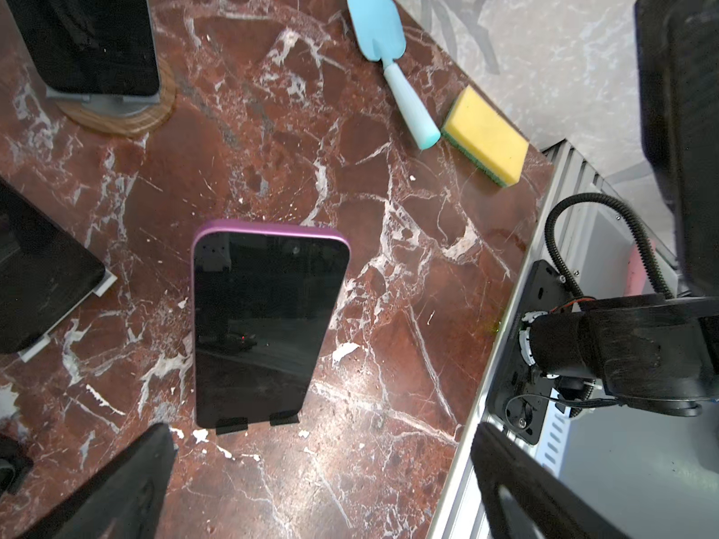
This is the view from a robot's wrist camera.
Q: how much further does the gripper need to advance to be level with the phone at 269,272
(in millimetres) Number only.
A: 61
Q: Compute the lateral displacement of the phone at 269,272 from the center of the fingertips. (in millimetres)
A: 23 to the left
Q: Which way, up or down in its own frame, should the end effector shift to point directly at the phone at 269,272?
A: up
